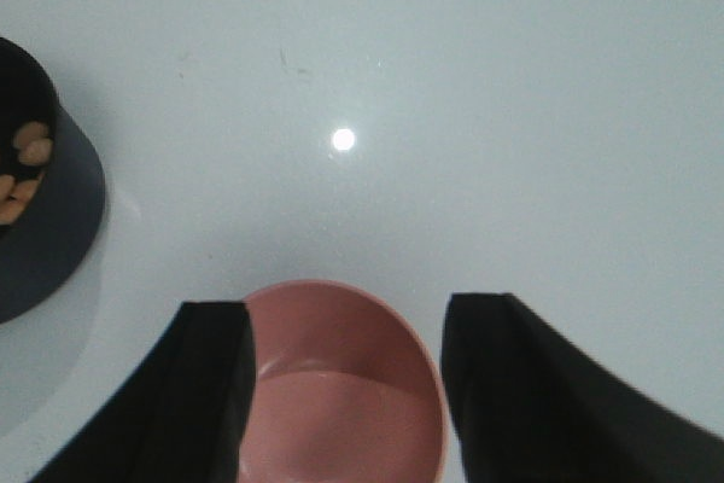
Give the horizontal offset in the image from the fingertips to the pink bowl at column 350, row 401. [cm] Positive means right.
+0.4
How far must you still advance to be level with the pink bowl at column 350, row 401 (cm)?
16.2
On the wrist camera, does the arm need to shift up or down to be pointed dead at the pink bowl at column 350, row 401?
down
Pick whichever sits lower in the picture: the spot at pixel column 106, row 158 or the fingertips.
the fingertips
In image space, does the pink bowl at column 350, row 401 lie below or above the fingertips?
below
